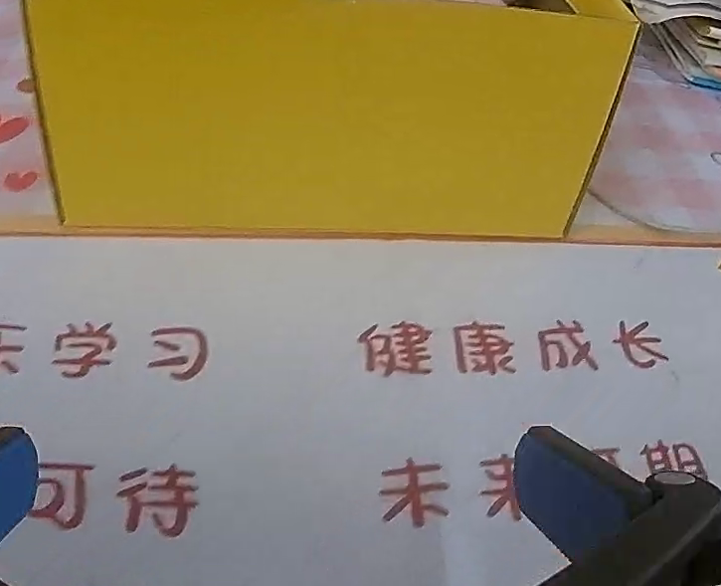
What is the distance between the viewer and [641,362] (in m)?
0.310

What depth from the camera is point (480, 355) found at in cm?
30.2

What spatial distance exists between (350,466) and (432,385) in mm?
49

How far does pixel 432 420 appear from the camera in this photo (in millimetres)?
278

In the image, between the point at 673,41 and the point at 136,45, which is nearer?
the point at 136,45

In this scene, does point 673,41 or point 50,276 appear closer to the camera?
point 50,276

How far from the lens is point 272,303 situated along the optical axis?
1.002 ft

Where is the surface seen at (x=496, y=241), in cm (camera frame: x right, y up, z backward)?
(6.5, 2.4, -34.7)

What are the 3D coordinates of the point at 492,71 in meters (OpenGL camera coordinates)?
(0.052, 0.084, -0.273)

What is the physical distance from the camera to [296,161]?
29.7 cm

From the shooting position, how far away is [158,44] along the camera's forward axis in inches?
10.01

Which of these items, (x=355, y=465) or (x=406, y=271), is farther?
(x=406, y=271)

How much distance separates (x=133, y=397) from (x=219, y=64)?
0.420ft

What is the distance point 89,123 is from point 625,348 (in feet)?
0.808

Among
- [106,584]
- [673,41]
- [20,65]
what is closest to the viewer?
[106,584]

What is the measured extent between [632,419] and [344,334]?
12.5 centimetres

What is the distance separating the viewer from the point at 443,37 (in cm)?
25.9

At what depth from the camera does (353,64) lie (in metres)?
0.265

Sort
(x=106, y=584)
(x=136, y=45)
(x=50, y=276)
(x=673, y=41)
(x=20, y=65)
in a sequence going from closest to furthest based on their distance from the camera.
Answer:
(x=106, y=584) < (x=136, y=45) < (x=50, y=276) < (x=20, y=65) < (x=673, y=41)

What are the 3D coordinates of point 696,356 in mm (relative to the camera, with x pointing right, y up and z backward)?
(155, -30, -316)

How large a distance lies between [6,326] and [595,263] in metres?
0.268

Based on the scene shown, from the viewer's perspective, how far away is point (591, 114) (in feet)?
0.968

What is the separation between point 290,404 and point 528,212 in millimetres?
141
